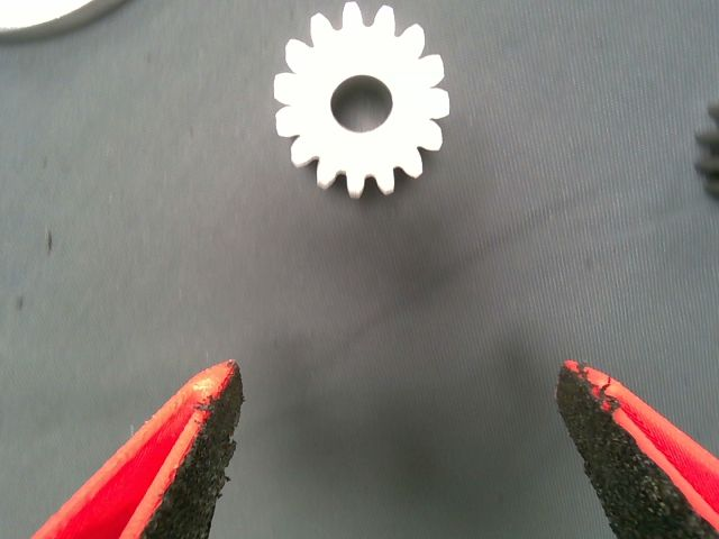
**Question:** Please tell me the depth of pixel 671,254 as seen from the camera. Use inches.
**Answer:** I'd estimate 5.4 inches.

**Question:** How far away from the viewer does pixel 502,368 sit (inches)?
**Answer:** Close to 5.8 inches.

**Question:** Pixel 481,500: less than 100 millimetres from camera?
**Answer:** no

